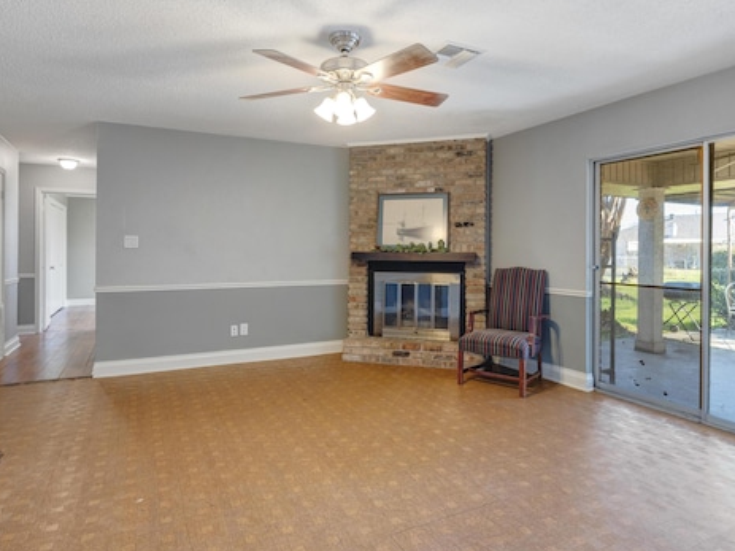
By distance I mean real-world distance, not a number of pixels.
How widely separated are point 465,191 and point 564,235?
1.16 metres

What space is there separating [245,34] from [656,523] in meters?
3.21

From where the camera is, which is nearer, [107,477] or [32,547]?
[32,547]

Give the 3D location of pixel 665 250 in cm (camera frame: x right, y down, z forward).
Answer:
(233, -20, 374)

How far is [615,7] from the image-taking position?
7.81 ft

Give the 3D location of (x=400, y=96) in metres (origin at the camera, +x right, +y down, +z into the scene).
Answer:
(0.20, -1.09, 2.87)

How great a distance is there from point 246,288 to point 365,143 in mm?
2087

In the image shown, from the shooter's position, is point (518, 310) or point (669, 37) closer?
point (669, 37)

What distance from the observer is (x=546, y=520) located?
2204 millimetres

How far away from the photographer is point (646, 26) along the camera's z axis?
2583 millimetres

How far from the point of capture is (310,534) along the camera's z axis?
2.09 metres

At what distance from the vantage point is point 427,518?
7.25ft

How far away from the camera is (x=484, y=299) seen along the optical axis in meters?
5.14

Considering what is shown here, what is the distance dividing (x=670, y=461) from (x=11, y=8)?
14.3 feet

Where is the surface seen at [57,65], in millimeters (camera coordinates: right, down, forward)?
(-2057, -1395, 3147)

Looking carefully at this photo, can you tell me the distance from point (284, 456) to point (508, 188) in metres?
3.52

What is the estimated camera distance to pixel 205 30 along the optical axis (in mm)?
2642

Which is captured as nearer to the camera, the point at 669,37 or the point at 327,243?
the point at 669,37

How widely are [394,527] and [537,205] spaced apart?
3.49 meters

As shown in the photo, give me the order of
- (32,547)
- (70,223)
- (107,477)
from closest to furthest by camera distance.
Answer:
(32,547) → (107,477) → (70,223)

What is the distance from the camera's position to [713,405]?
134 inches

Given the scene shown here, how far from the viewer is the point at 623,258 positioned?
408cm

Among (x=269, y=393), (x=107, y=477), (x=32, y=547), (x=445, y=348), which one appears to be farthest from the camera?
(x=445, y=348)
